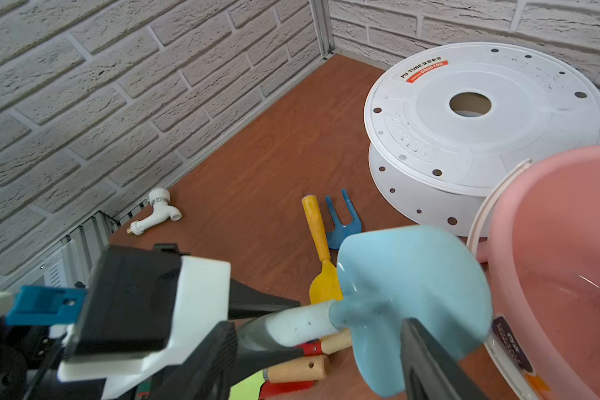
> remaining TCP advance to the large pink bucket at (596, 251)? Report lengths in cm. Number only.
13.9
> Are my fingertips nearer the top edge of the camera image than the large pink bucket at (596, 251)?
no
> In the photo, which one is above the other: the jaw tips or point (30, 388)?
the jaw tips
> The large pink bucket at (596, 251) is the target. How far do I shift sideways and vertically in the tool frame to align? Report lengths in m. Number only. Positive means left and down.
(-0.264, 0.077)
